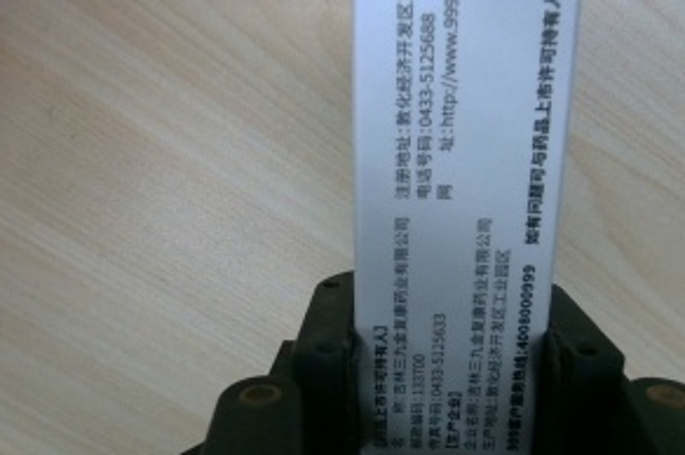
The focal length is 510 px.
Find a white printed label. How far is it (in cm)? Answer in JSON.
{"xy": [463, 62], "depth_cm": 5.6}
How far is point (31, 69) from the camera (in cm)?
15.1
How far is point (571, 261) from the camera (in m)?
0.167
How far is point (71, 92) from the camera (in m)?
0.153
